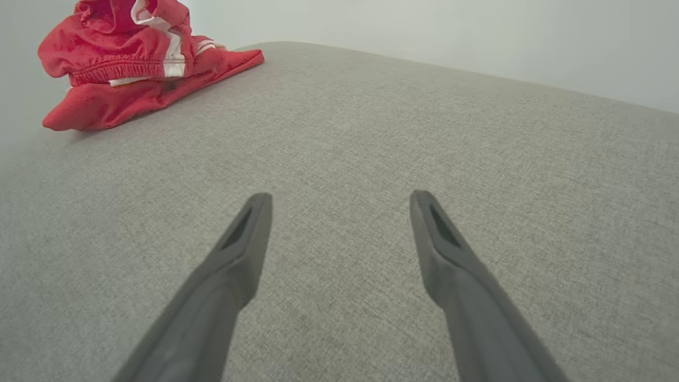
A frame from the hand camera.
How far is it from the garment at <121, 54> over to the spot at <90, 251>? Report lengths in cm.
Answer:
20.6 centimeters
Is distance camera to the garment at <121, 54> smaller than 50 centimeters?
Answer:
yes
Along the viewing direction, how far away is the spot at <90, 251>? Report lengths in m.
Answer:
0.203 meters
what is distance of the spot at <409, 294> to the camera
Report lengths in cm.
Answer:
14.5 centimeters
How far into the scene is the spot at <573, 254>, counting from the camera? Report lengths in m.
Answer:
0.146 meters
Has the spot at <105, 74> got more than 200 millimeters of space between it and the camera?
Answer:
yes
